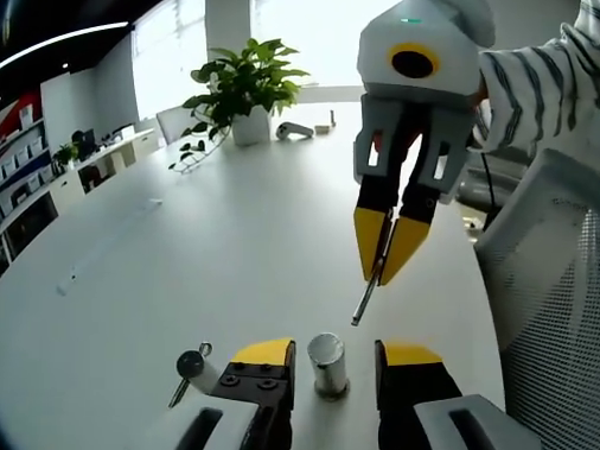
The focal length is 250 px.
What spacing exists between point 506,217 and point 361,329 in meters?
0.212

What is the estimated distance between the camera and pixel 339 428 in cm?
12.8

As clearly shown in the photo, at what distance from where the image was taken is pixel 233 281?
267 millimetres

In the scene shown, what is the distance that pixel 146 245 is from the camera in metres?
0.351

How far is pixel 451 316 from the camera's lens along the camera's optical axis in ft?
0.618

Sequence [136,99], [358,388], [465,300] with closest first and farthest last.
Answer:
[358,388], [465,300], [136,99]

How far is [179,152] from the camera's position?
895 mm

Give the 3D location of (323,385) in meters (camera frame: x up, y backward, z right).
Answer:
(-0.102, -0.136, 0.012)

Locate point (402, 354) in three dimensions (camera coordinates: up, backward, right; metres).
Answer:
(-0.054, -0.087, 0.041)

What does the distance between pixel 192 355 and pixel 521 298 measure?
303 mm

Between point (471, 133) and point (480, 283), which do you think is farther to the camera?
point (480, 283)

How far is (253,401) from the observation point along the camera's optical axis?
63 mm

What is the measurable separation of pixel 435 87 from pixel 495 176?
1361 millimetres

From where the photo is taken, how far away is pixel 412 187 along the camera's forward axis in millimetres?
143

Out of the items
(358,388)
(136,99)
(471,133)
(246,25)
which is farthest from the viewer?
(136,99)

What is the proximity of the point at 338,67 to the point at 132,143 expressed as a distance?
241.5cm

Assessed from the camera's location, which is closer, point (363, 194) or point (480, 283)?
point (363, 194)

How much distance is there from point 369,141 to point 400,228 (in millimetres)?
61

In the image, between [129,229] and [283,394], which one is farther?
[129,229]

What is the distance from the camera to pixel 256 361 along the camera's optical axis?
0.087m

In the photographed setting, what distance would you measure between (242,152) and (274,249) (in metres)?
0.497

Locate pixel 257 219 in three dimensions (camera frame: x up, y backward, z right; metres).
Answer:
(0.009, -0.374, -0.063)

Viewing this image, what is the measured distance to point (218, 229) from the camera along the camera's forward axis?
362mm
